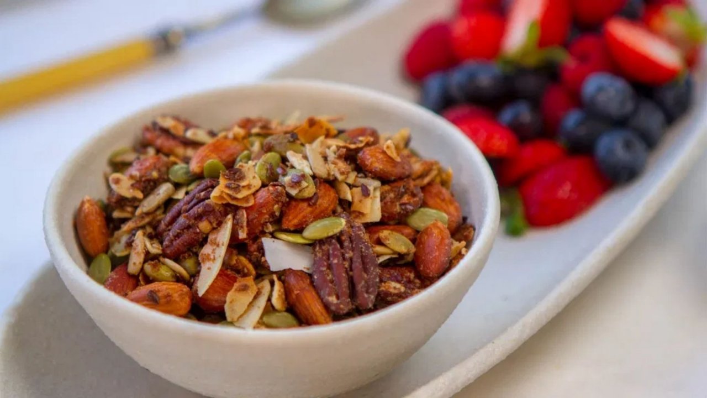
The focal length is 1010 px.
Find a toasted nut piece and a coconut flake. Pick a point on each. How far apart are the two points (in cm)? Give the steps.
Toasted nut piece: at (163, 297), depth ≈ 27.6 cm
Coconut flake: at (214, 255), depth ≈ 28.5 cm
Offset across the image ≈ 1.6 cm
Depth offset = 28.5 - 27.6 = 0.9 cm
Distance = √(offset across the image² + depth offset²) = √(1.6² + 0.9²) = 1.8 cm
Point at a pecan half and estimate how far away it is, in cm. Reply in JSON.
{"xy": [142, 178], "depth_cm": 31.3}
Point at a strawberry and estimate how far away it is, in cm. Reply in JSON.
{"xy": [562, 190], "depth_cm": 39.4}
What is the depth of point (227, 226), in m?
0.288
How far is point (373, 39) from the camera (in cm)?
46.8
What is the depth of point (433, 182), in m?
0.323
